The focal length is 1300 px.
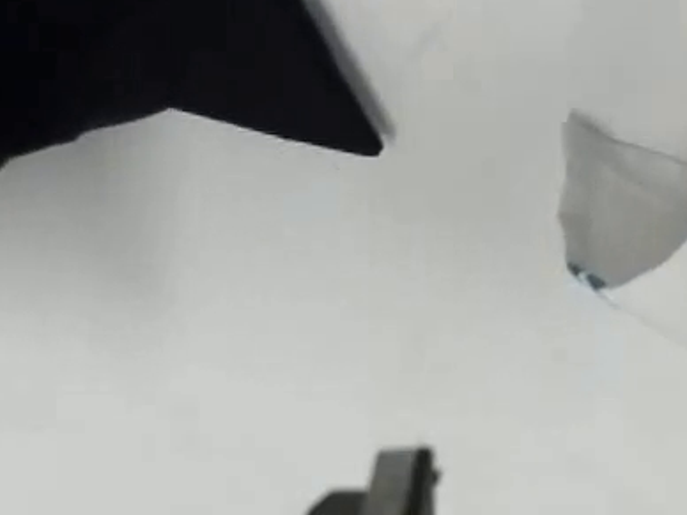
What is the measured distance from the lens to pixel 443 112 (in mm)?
471

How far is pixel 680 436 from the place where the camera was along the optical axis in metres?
0.515

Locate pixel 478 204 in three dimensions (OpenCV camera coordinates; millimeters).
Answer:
(51, -20, 484)

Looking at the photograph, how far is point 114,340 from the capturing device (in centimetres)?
54.4

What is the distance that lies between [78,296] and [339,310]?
0.104 metres

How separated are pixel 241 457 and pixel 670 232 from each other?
20.9 cm

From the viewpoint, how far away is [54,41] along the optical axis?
43.8 cm

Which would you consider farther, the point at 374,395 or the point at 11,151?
the point at 374,395

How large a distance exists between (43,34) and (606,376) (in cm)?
24.1

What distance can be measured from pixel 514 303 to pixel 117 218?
155 mm

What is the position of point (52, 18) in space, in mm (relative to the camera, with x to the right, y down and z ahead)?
(-90, -75, 436)

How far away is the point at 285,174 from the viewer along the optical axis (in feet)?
1.621

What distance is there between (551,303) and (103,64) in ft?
0.604

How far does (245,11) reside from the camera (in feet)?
1.432

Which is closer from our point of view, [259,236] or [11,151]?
[11,151]

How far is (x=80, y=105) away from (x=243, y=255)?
9.4 cm

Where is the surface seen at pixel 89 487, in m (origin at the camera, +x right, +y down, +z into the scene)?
(-0.109, 0.101, 0.583)

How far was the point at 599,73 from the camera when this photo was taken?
452 mm

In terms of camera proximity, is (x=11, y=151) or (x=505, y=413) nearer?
(x=11, y=151)

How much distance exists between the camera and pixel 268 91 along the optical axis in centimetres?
45.3

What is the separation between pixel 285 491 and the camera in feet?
1.854
